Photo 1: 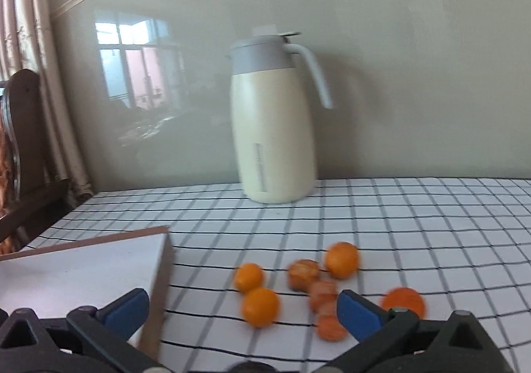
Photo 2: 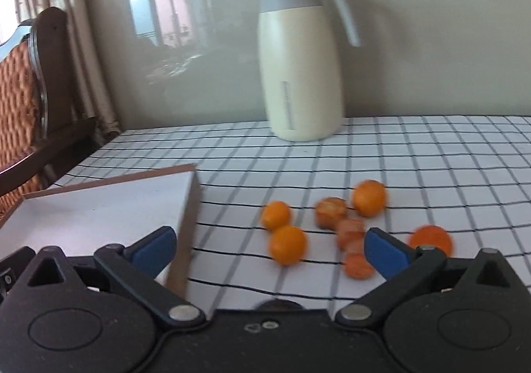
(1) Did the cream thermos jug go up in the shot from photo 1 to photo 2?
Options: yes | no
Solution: yes
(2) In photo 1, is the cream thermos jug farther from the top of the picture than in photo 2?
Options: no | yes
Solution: yes
